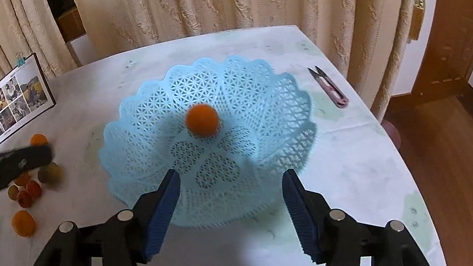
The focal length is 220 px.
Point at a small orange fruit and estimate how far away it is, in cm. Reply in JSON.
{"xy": [201, 120], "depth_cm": 23.2}
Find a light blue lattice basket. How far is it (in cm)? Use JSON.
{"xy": [230, 173], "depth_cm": 21.0}
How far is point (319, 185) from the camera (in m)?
0.187
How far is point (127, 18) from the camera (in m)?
0.588
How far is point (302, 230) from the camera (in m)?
0.080
